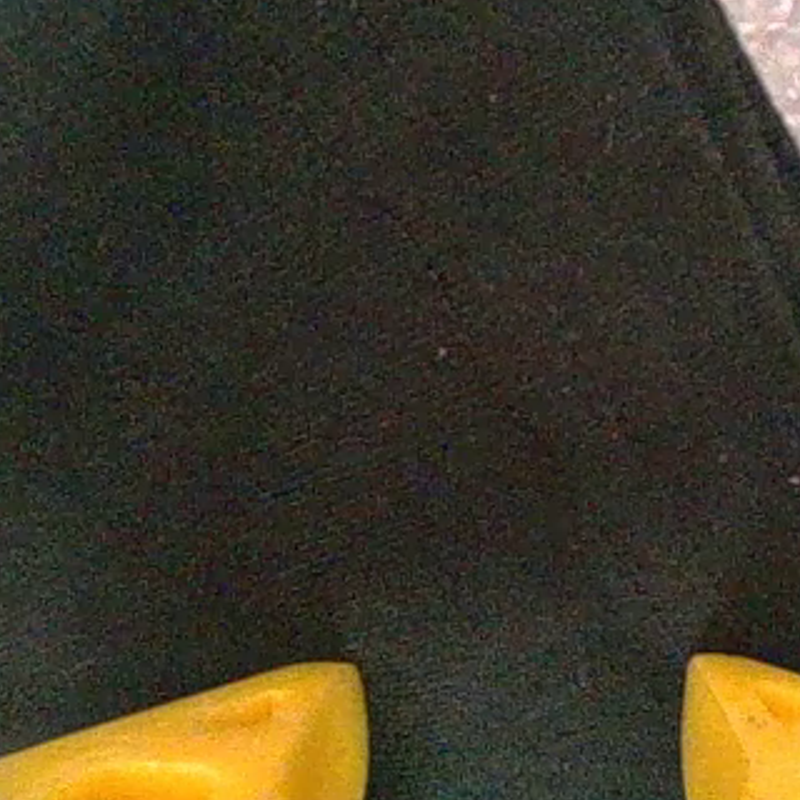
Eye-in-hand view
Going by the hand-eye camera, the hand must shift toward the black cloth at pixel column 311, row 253 up.
